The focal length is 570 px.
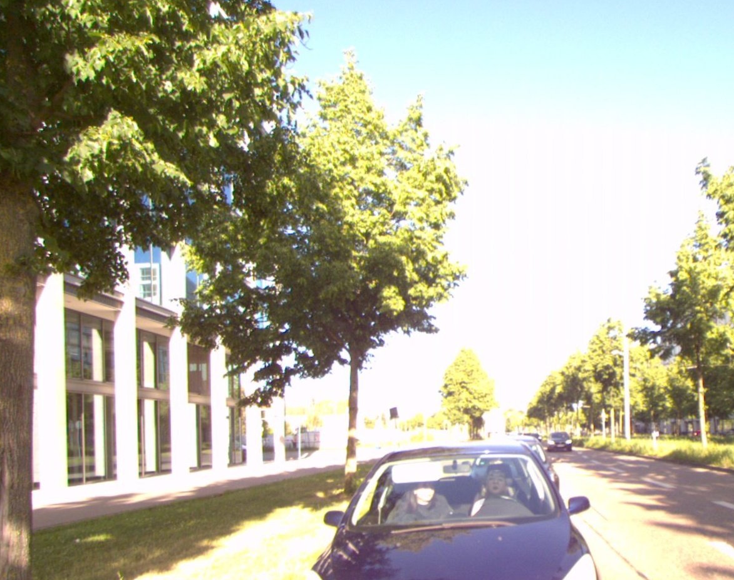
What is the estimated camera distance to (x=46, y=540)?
11.1m

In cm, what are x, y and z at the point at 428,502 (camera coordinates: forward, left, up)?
(415, -46, -159)

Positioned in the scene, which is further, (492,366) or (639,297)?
(492,366)

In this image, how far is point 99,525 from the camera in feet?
39.2

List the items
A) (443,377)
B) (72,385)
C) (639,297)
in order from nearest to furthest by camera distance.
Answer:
(639,297) → (72,385) → (443,377)

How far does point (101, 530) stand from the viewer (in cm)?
1123

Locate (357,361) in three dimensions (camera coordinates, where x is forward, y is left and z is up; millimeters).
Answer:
(15060, 150, -1803)

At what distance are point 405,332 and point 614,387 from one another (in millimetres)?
29093

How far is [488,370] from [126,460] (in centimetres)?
4578

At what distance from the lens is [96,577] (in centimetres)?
723

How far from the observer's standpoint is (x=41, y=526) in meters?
12.5

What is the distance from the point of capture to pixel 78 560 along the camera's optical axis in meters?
8.26

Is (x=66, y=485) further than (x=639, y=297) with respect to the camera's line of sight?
No

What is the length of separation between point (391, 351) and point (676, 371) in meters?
43.5

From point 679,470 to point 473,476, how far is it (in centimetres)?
1850

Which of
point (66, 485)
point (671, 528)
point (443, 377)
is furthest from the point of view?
point (443, 377)

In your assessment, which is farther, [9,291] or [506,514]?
[9,291]

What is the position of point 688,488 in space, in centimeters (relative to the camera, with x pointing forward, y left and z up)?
(1289, -836, -492)

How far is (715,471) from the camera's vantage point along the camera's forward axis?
1646 centimetres

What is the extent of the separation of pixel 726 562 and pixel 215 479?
2157 centimetres

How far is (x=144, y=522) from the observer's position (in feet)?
38.4

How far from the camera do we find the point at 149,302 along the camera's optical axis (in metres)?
27.2

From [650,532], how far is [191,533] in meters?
7.90
